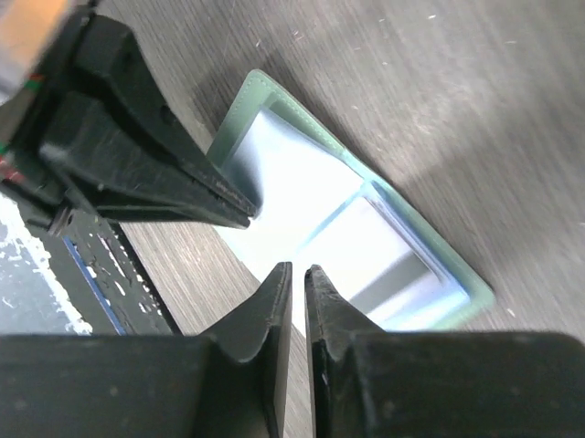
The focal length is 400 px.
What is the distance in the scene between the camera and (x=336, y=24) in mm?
180

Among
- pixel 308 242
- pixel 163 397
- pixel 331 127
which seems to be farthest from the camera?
pixel 308 242

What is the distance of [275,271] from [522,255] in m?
0.115

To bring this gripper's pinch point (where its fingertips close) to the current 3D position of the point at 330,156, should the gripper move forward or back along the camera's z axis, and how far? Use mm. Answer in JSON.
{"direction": "forward", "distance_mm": 45}

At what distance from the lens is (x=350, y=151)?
19.4 cm

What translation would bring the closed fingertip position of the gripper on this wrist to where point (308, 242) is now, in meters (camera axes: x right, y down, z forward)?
(0.007, -0.007, 0.068)

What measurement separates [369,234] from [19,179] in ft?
0.471

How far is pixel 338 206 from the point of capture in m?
0.200

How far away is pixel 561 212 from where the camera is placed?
6.27 inches

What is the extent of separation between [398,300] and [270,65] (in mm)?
136

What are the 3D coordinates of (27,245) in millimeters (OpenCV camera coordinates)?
(-244, 25, 369)

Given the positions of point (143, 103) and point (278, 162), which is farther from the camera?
point (278, 162)

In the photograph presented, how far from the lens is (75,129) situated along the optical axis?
0.126 m

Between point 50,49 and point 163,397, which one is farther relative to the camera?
point 50,49

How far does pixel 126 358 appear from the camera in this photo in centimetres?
3.3

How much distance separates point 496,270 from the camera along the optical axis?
17.9 cm

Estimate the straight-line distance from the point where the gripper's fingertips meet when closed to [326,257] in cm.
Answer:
6.5

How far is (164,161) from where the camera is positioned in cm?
17.9

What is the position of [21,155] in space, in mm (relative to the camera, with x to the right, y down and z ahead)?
(-83, -20, 123)

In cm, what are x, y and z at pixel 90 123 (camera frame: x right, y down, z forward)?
(-6.6, -3.1, 13.0)

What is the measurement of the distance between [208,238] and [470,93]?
0.574 feet

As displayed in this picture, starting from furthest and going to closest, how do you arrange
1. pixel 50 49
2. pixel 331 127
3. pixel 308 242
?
pixel 308 242
pixel 331 127
pixel 50 49

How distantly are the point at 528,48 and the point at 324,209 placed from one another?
111mm

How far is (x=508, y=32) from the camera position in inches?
5.89

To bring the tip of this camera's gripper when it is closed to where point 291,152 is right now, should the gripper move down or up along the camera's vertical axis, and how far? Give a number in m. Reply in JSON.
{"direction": "up", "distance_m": 0.054}

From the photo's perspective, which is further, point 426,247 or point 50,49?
point 426,247

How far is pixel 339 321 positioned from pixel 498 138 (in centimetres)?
12.1
